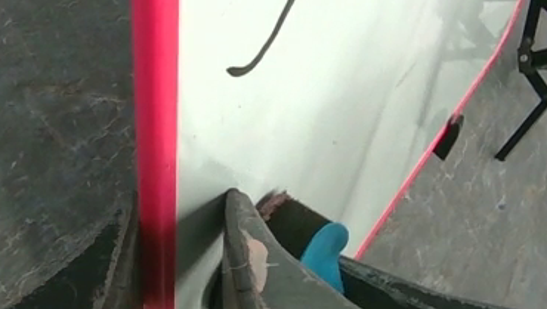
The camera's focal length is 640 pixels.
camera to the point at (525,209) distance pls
0.569 m
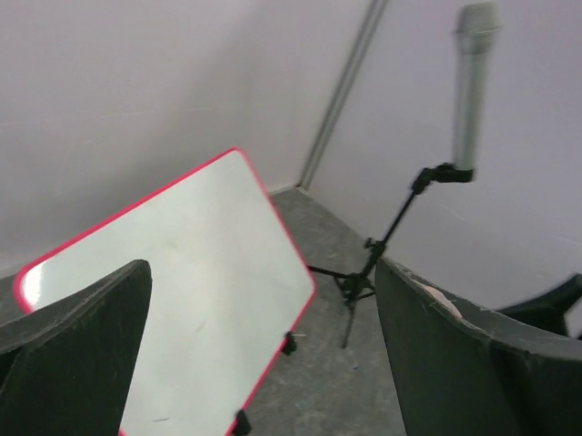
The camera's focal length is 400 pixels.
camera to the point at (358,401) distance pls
0.612 m
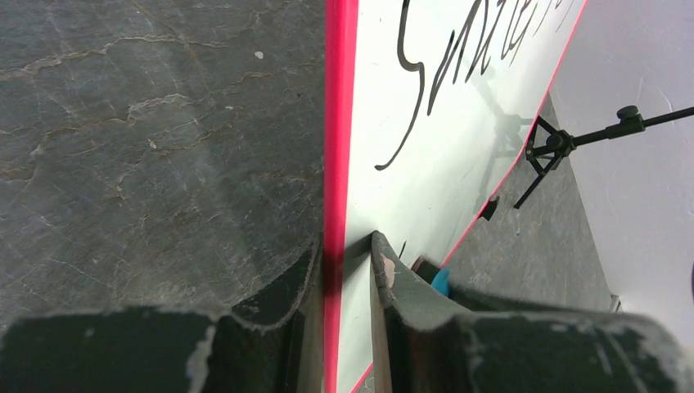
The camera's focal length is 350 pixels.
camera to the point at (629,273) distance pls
0.723 m
